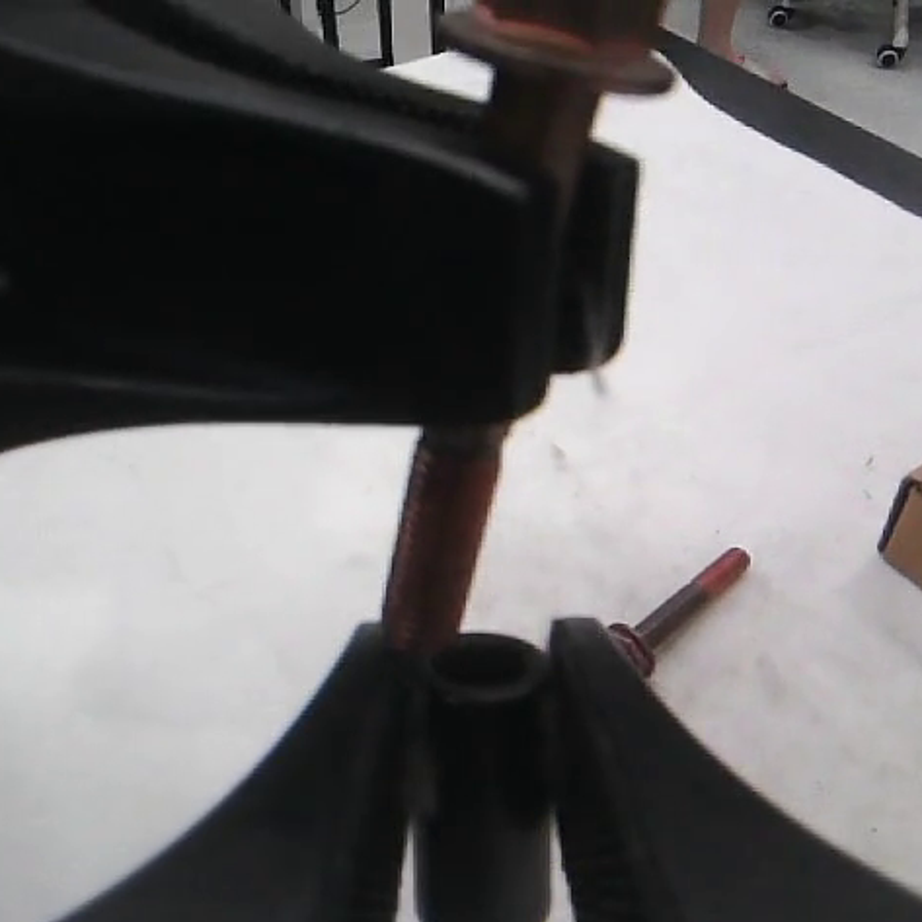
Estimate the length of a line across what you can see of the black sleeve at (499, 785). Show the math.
True size ≈ 1.5 cm
Edge pixels: (419, 783), (551, 787)
Size in pixels = √((551 - 419)² + (787 - 783)²) = 132 px
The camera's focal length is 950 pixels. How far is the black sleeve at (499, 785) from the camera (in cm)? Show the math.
Distance = focal length · true size / size in pixels = 950 · 1.5 / 132 = 10.8 cm
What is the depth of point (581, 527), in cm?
37.8
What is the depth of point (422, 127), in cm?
7.9
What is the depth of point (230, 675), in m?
0.33
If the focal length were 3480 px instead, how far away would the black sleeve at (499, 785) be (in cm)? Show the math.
Distance = focal length · true size / size in pixels = 3480 · 1.5 / 132 = 39.5 cm
